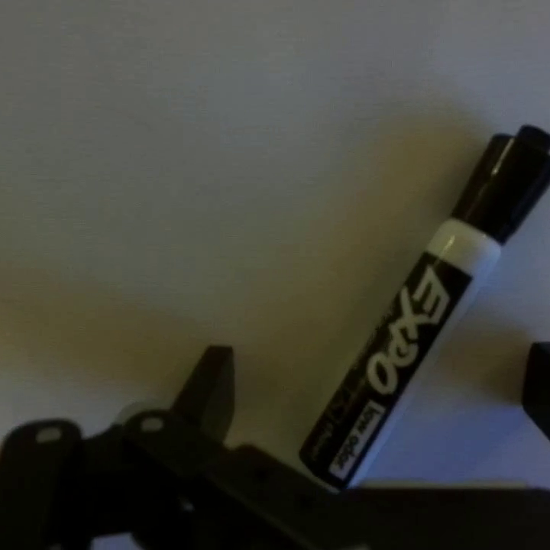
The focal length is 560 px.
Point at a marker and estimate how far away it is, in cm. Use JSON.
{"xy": [415, 324], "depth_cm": 14.0}
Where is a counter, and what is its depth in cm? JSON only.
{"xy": [85, 190], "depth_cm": 14.6}
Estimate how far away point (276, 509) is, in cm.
8.2
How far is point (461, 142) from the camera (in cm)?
14.7
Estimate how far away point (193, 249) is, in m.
0.150
